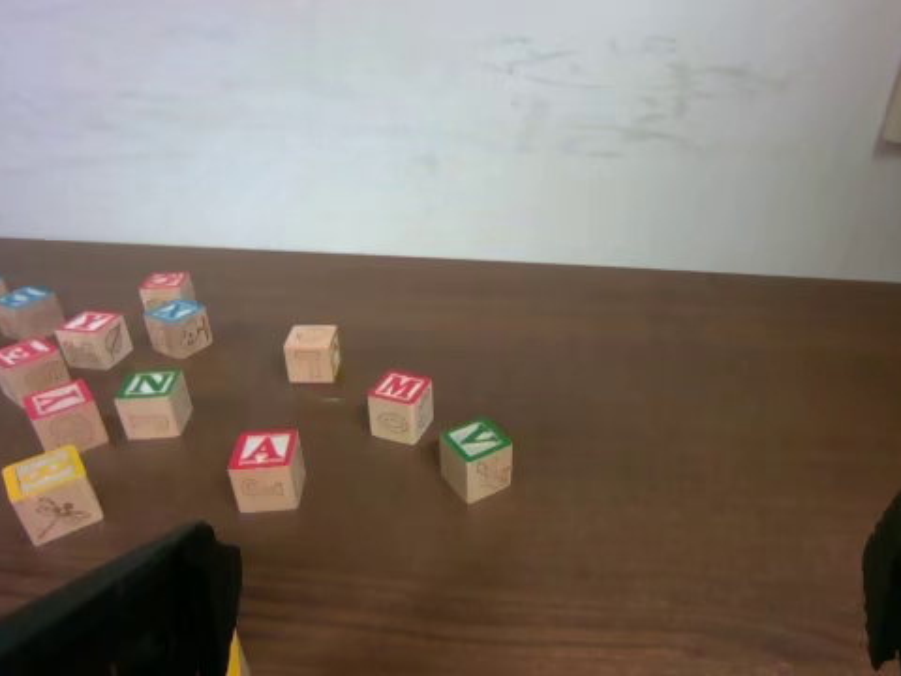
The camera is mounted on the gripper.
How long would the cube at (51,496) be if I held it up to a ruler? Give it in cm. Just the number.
4.2

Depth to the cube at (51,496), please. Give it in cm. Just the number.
28.9

